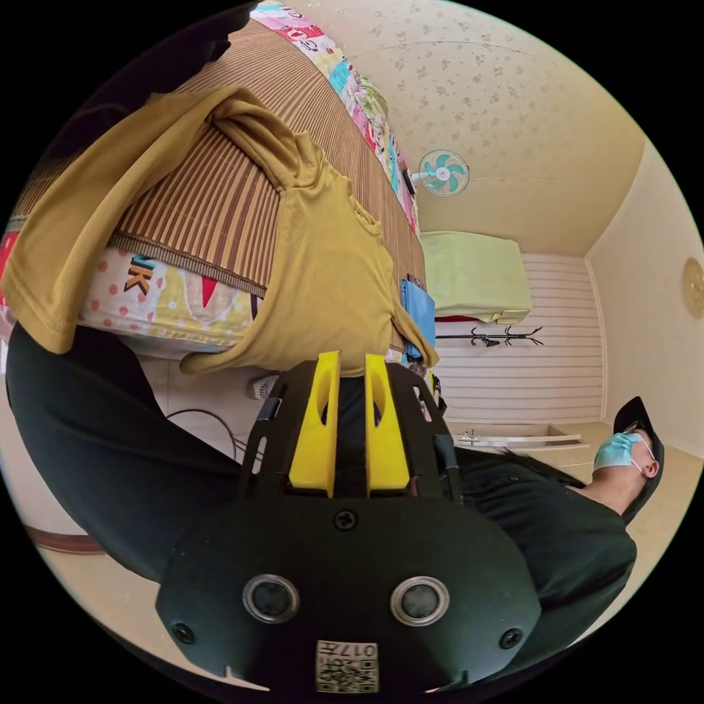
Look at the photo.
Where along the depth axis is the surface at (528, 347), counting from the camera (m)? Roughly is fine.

2.37 m

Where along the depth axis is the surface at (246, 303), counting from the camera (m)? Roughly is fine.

0.26 m

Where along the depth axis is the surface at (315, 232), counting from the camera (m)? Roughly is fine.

0.36 m

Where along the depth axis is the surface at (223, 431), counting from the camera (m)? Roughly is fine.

0.89 m

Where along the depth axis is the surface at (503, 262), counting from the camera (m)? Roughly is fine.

2.16 m

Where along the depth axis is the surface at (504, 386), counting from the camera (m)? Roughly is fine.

2.52 m

